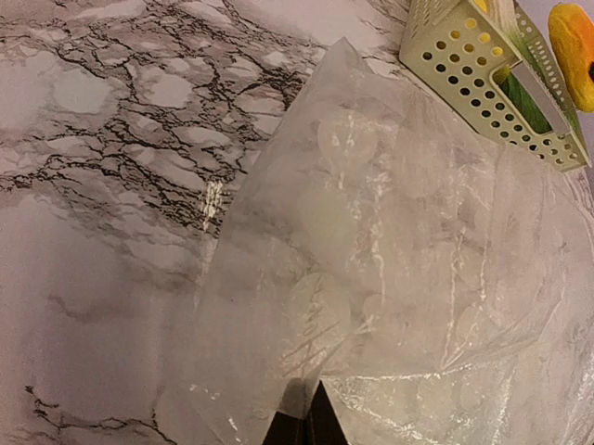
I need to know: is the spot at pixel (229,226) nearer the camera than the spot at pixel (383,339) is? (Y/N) Y
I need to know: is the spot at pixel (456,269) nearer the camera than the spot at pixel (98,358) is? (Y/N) N
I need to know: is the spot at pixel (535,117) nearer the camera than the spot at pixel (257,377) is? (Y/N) N
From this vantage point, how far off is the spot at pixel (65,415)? about 3.2 inches
